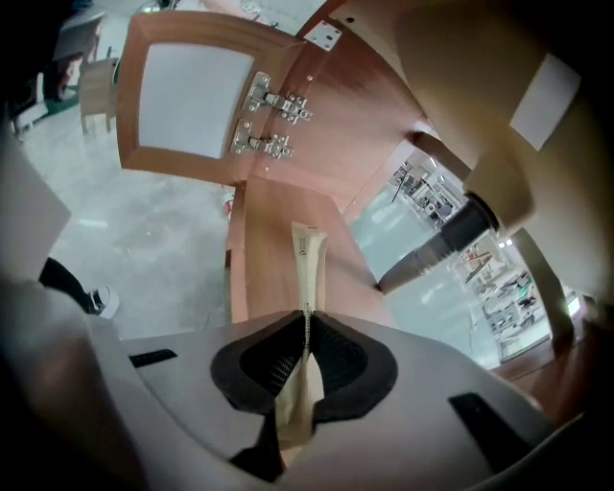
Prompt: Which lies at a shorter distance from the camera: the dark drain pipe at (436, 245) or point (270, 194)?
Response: The dark drain pipe at (436, 245).

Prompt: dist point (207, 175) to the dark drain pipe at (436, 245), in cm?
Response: 37.3 centimeters.

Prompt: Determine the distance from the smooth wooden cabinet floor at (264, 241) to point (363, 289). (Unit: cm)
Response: 17.8 centimeters.

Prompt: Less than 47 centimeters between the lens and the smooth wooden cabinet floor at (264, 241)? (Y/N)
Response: Y.

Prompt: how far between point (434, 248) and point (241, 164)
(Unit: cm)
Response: 32.3 centimeters.

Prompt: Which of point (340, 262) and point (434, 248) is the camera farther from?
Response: Point (340, 262).

